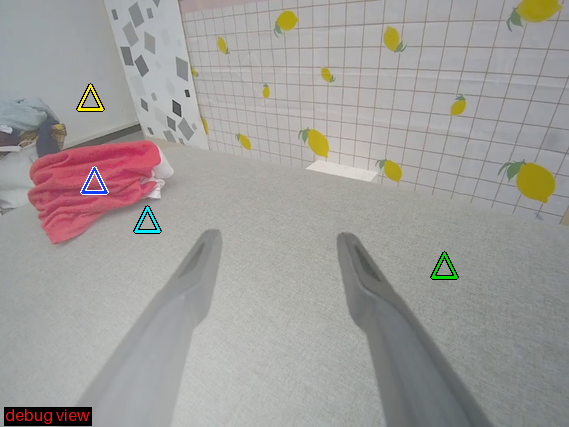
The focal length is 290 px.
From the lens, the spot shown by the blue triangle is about 333 millimetres away.
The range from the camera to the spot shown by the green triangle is 261 millimetres.
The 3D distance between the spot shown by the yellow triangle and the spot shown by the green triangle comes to 2076 millimetres.
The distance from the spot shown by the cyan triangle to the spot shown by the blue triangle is 74 millimetres.
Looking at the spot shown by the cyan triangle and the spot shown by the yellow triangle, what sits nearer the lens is the spot shown by the cyan triangle.
